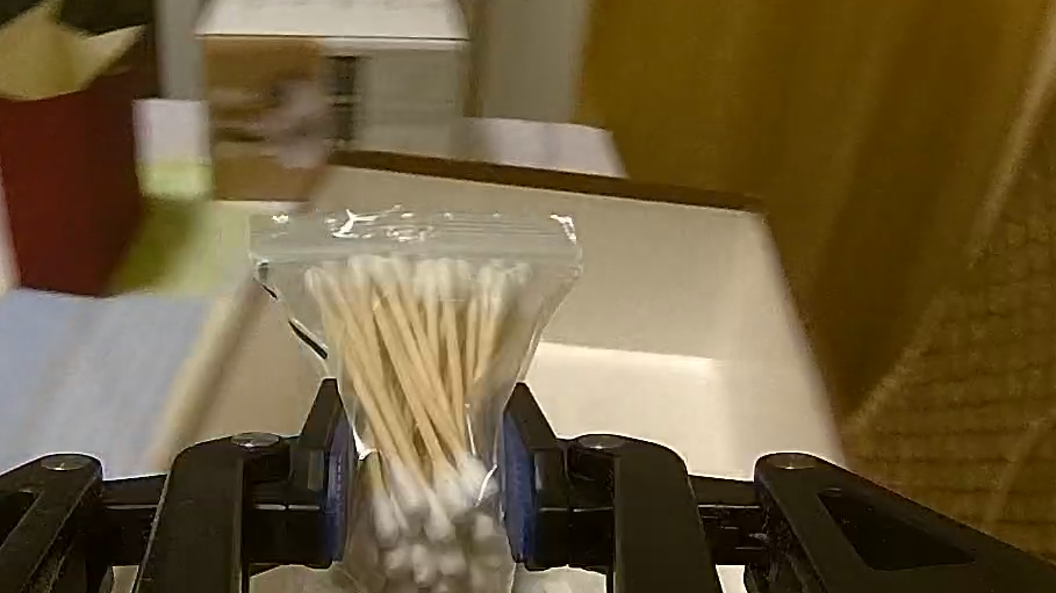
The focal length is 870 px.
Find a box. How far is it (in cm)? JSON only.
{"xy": [314, 66], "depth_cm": 59.2}
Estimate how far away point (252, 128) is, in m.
0.612
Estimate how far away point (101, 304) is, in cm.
52.7
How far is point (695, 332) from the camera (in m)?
0.503
